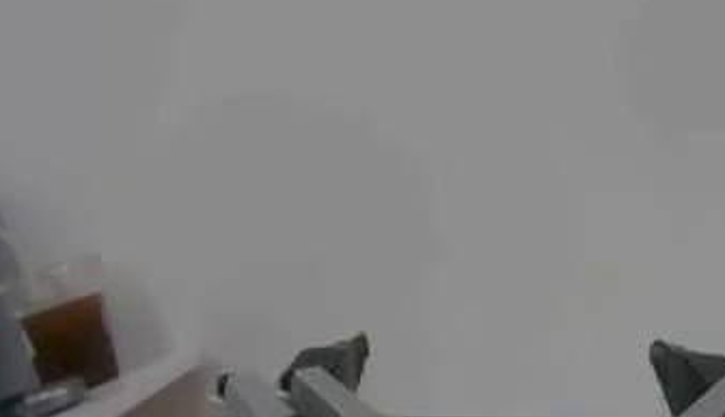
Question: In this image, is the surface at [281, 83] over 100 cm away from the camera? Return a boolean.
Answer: false

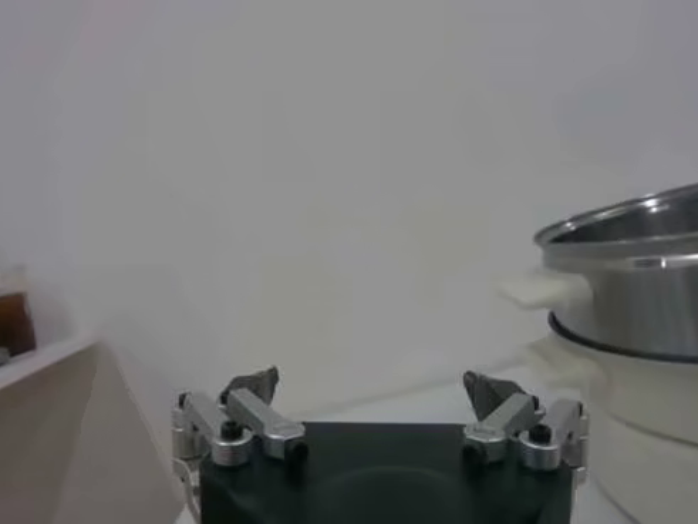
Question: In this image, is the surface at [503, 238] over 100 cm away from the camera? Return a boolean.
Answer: false

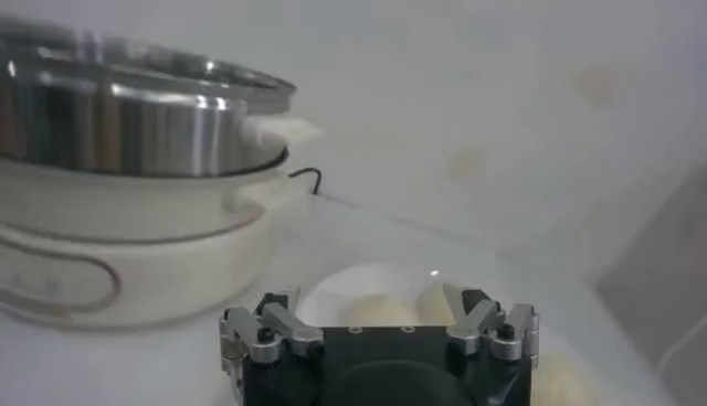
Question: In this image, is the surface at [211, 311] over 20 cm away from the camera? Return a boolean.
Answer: true

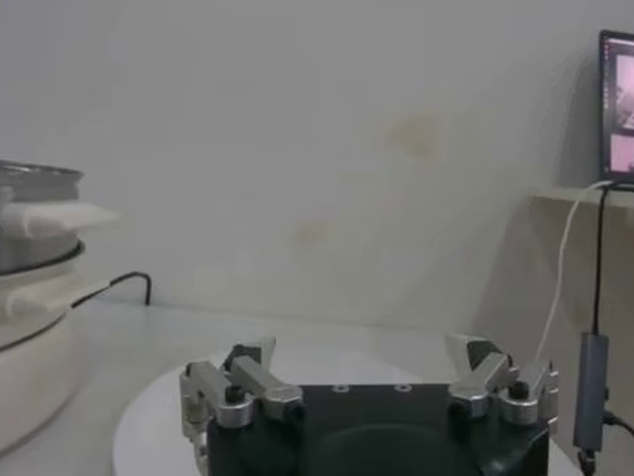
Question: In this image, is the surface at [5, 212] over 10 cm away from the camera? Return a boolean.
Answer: true

